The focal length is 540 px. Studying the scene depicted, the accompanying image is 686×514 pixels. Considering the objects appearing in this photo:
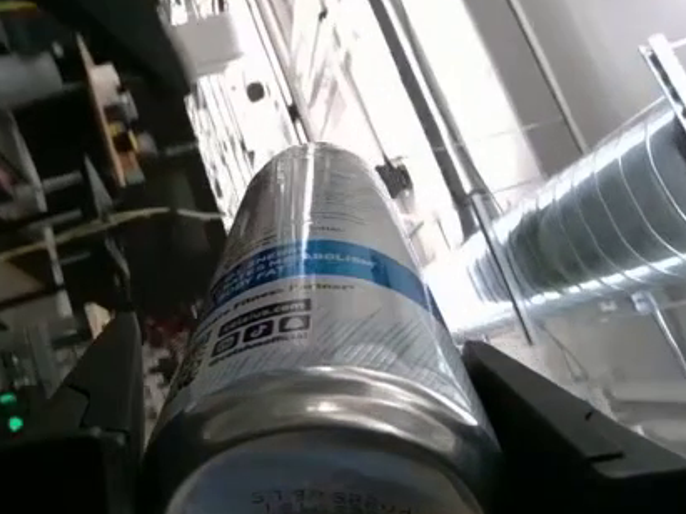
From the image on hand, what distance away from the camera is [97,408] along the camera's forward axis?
0.069 m

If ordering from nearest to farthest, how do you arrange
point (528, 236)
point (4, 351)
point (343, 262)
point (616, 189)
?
point (343, 262) → point (616, 189) → point (528, 236) → point (4, 351)

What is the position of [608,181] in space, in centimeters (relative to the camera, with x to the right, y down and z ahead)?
(79.0, -22.7, 172.3)

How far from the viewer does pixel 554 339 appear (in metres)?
2.644

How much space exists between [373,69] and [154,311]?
1.988m

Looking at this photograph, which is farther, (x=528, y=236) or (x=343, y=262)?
(x=528, y=236)

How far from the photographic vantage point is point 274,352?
74 mm

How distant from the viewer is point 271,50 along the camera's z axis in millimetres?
3766

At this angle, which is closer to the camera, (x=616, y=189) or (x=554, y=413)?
(x=554, y=413)

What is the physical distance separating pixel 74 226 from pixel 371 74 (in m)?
2.012

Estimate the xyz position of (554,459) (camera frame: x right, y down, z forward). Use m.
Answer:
(0.027, 0.026, 0.072)

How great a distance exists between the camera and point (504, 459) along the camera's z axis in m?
0.078

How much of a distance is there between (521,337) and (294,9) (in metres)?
2.588

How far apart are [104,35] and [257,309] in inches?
5.16

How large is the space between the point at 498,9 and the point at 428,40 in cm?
52.9

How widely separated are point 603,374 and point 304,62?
261.8 cm

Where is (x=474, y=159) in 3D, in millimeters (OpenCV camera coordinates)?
(672, -505, 2916)

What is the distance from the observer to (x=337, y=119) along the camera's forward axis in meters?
3.672

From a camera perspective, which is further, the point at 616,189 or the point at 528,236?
the point at 528,236

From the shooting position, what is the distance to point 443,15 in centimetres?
301.4

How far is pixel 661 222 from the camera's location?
157.6 cm

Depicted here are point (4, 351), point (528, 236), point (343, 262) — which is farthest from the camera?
point (4, 351)

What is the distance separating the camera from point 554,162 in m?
2.654
